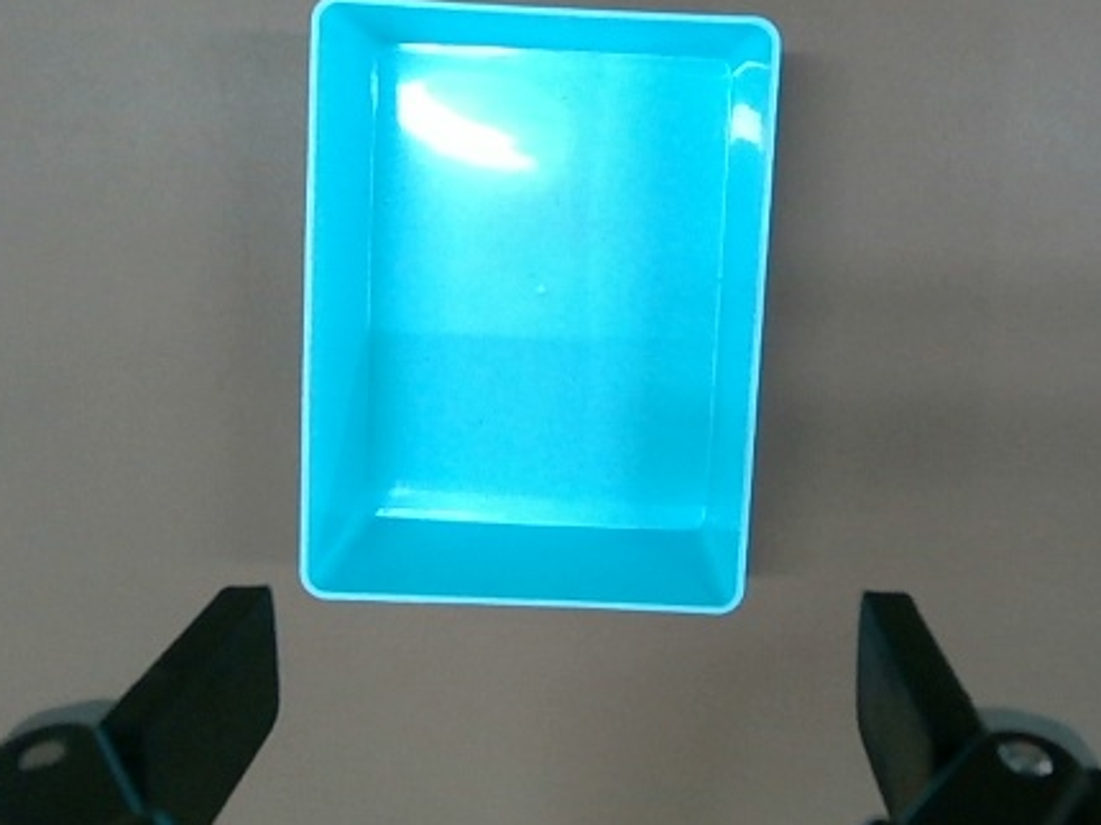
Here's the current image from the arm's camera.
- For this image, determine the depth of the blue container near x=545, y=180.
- The blue container near x=545, y=180 lies at roughly 24.4 inches from the camera.
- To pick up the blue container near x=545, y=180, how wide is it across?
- From the image, the width of the blue container near x=545, y=180 is estimated at 9.8 inches.
